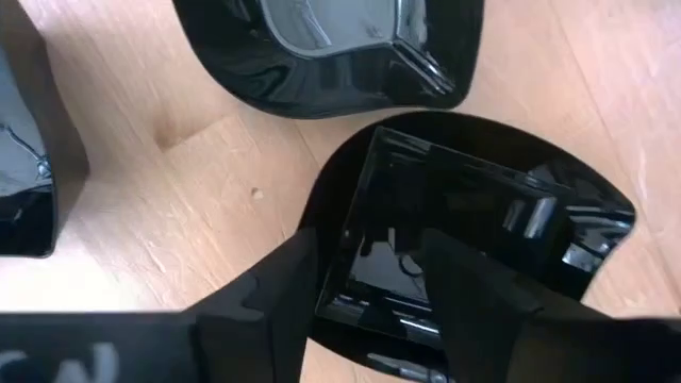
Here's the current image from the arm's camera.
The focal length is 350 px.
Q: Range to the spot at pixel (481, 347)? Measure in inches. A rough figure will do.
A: 3in.
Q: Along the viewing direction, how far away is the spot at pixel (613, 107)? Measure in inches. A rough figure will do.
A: 5in.
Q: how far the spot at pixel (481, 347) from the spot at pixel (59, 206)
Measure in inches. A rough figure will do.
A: 4in.
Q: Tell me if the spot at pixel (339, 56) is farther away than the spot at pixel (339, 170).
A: Nope.
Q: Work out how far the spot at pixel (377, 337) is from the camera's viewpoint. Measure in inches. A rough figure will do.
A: 5in.
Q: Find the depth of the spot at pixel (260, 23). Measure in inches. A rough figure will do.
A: 4in.
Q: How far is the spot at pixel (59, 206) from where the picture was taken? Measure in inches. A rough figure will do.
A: 4in.
